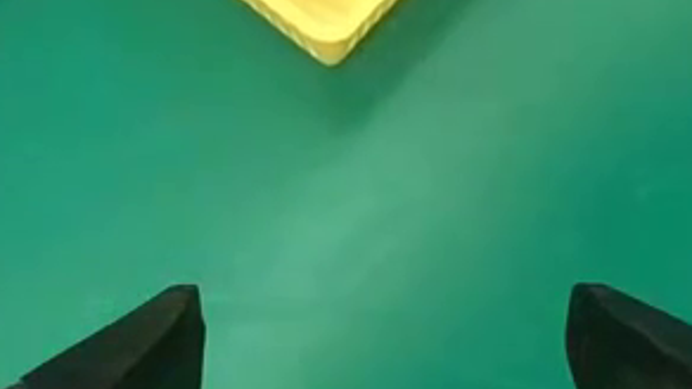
**Question:** is the camera less than 18 cm away from pixel 610,179
Format: JSON
**Answer:** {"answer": false}

**Question:** Guess how far pixel 36,115 is from the lens. I need it in centimeters. Format: JSON
**Answer:** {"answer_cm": 26.4}

**Question:** pixel 662,373 further than 4.2 cm from cam
Format: JSON
**Answer:** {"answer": true}

**Question:** Depth to pixel 197,221, please. I need it in centimeters. Format: JSON
**Answer:** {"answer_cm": 25.6}

**Question:** Give me the direct distance from pixel 197,221 to pixel 351,328. I need it in centimeters. Format: JSON
**Answer:** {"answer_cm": 6.2}

